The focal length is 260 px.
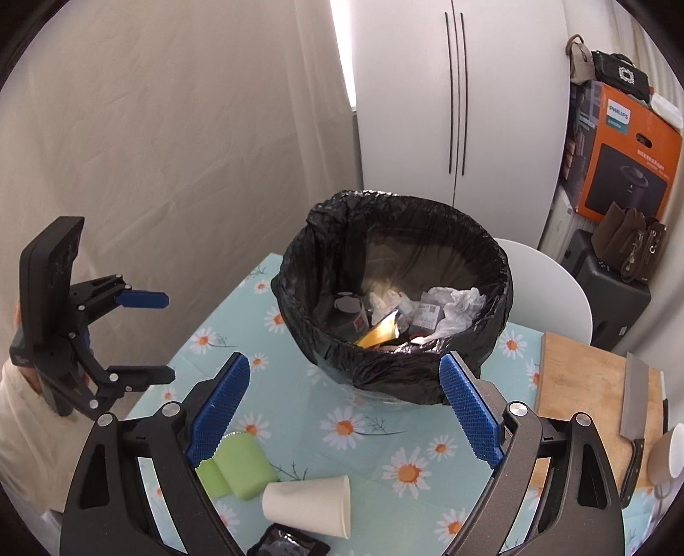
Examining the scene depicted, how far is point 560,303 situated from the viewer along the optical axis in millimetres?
364

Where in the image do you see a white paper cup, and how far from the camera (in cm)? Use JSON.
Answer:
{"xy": [310, 505], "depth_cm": 19.8}

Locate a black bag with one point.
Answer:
(398, 308)

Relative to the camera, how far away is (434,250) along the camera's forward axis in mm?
363

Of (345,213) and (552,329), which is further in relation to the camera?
(552,329)

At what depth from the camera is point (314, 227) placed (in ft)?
1.029

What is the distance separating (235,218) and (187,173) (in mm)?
219

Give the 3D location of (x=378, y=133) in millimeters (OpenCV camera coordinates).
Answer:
(187, -742, 1135)

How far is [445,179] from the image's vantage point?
1.135 metres

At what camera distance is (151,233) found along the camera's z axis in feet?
1.645

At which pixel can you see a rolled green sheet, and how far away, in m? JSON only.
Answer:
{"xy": [235, 468], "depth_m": 0.250}

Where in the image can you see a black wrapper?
(289, 543)

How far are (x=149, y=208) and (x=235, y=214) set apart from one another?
280mm

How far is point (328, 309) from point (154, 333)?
523 mm

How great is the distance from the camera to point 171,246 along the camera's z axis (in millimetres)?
563

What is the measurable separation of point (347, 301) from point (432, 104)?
105.1cm

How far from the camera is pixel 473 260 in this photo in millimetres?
301

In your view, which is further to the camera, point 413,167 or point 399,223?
point 413,167

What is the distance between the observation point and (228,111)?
0.566 meters

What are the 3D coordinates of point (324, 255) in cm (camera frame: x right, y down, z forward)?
(-2.1, -3.6, 33.2)

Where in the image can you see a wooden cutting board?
(594, 385)

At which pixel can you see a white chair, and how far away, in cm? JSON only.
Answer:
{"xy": [552, 282], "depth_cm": 37.9}

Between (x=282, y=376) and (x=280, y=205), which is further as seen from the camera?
(x=280, y=205)
